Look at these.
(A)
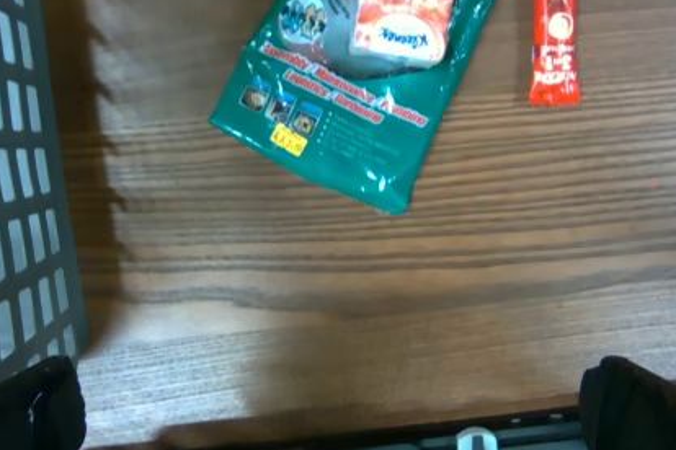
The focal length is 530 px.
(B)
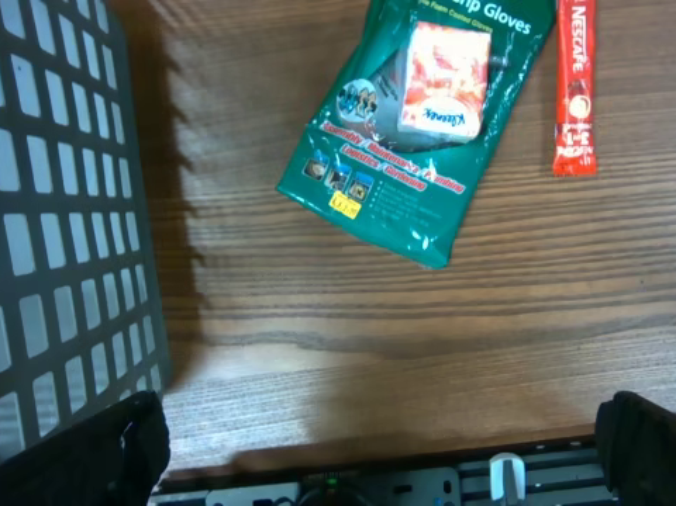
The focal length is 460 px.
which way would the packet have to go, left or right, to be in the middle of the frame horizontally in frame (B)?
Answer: left
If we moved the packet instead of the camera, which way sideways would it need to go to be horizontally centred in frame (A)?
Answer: left
